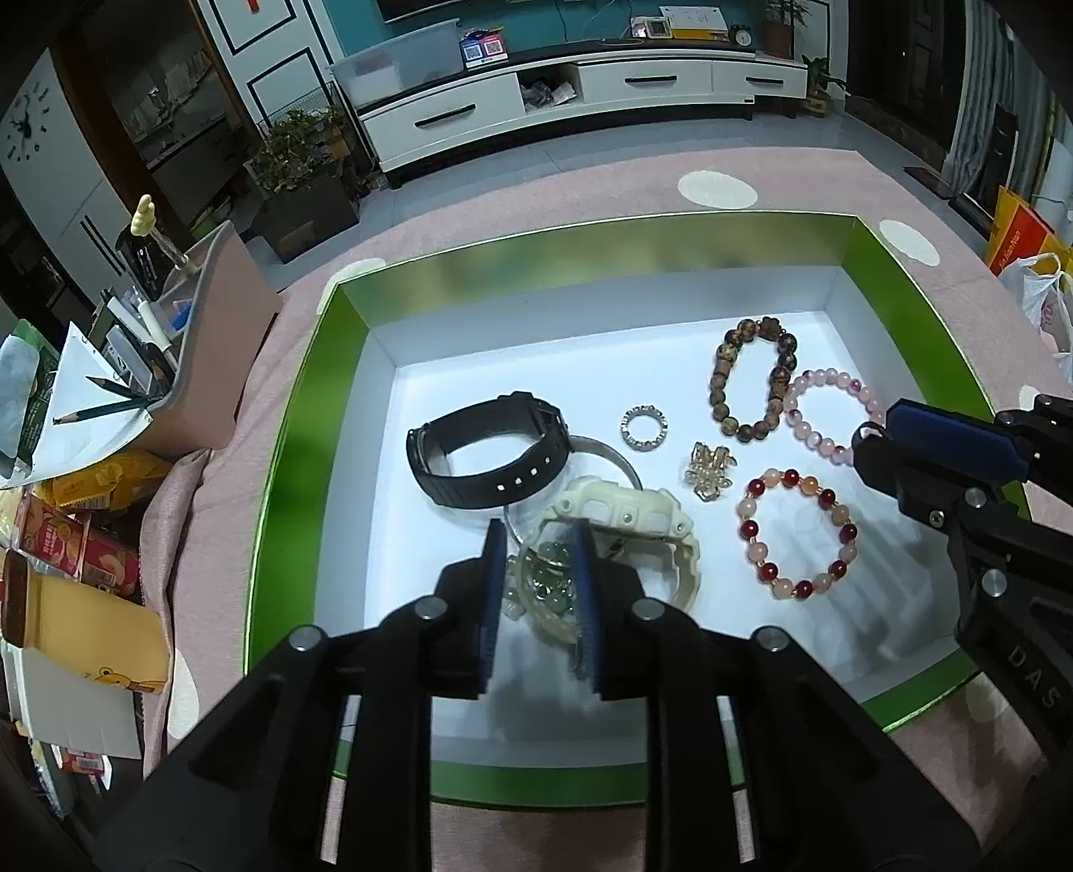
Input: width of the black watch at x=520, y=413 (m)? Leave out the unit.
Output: 0.065
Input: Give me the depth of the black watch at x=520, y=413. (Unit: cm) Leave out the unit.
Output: 18.6
